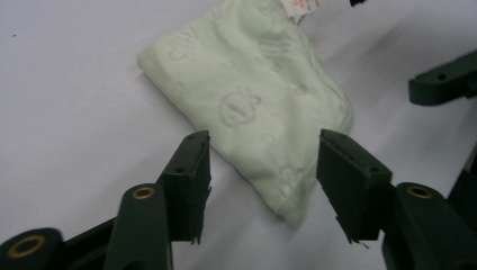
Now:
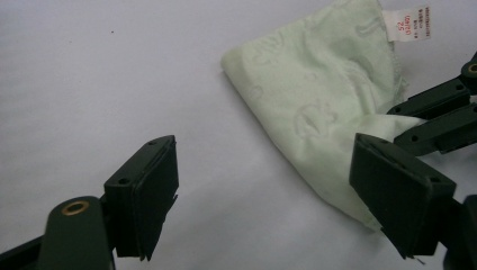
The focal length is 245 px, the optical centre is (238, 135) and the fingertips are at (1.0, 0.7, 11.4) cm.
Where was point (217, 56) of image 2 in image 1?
[132, 57]
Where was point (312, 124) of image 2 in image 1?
[237, 110]
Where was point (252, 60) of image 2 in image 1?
[168, 56]
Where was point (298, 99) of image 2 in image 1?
[220, 89]
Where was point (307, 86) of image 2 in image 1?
[227, 74]
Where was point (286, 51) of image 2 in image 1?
[200, 43]
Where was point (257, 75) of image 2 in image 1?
[175, 71]
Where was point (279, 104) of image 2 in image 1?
[202, 96]
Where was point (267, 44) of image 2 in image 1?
[180, 39]
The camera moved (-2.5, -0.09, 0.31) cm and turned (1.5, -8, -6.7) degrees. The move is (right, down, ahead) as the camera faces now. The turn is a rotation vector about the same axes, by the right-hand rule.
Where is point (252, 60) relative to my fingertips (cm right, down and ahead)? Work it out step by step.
Same point in image 1: (168, 56)
Lens distortion: small
Without the rotation = (168, 56) rotated by (-1.5, 8, 6.7) degrees = (213, 60)
Shift in x = 213 - 252 = -39 px
Pixels from centre = 213 - 238 = -25 px
Depth = (focal length * move right - pixels from centre * move ahead) / shift = (245 * (-2.5) - (-25) * 0.31) / (-39) = (-612.5 - (-7.75)) / (-39) = -604.75 / (-39) = 15.5 cm
Right of the camera = (x - centre x) * depth / focal length = (252 - 238) * 15.5 / 245 = 0.9 cm
Down from the camera = (y - centre y) * depth / focal length = (60 - 135) * 15.5 / 245 = -4.7 cm
Offset = (right, down, depth) - fingertips = (0.9, -4.7, 15.5) - (1.0, 0.7, 11.4) = (-0.1, -5.4, 4.1) cm
Would closing now pinch that exact spot? no
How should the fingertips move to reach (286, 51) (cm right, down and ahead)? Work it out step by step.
Same point in image 1: (200, 43)
Lens distortion: small
Without the rotation = (200, 43) rotated by (-1.5, 8, 6.7) degrees = (245, 49)
Shift in x = 245 - 286 = -41 px
Pixels from centre = 245 - 238 = 7 px
Depth = (focal length * move right - pixels from centre * move ahead) / shift = (245 * (-2.5) - 7 * 0.31) / (-41) = (-612.5 - 2.17) / (-41) = -614.67 / (-41) = 15.0 cm
Right of the camera = (x - centre x) * depth / focal length = (286 - 238) * 15.0 / 245 = 2.9 cm
Down from the camera = (y - centre y) * depth / focal length = (51 - 135) * 15.0 / 245 = -5.1 cm
Offset = (right, down, depth) - fingertips = (2.9, -5.1, 15.0) - (1.0, 0.7, 11.4) = (1.9, -5.8, 3.6) cm
Would closing now pinch that exact spot? no
